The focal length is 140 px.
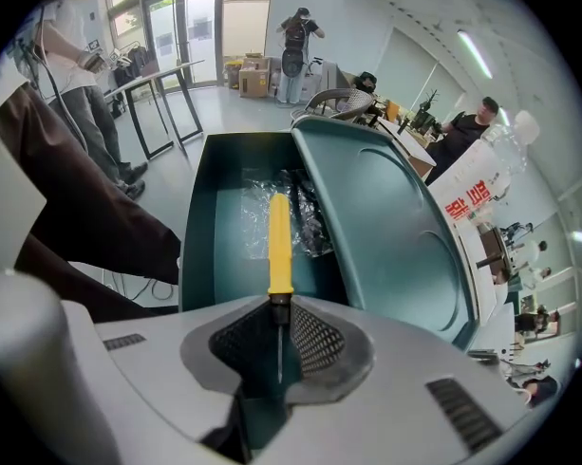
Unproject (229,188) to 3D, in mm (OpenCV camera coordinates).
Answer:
(-71, -51, 152)

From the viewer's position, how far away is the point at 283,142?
0.14 meters

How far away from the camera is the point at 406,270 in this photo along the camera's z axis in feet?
0.28

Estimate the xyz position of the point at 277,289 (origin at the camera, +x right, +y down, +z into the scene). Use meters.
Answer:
(-0.010, 0.045, 0.107)

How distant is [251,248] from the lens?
131mm

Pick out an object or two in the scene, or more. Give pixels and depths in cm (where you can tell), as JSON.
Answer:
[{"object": "open drawer", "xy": [197, 215], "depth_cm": 9.5}, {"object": "crumpled plastic wrap", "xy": [309, 215], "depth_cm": 15.2}, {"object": "screwdriver", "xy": [278, 243]}]

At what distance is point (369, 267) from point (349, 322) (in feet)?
0.11

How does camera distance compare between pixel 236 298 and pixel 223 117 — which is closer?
pixel 236 298

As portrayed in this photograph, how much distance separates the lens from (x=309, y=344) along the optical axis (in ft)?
0.27

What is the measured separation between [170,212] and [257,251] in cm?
109.4

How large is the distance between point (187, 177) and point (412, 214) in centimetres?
135.1

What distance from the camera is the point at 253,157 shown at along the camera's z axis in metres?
0.15

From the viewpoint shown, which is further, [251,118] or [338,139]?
[251,118]

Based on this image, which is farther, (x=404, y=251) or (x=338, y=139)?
(x=338, y=139)

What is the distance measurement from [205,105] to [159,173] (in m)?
1.62

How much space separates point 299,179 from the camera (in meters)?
0.17

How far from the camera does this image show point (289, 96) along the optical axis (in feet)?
6.03

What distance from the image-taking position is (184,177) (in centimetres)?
95.7
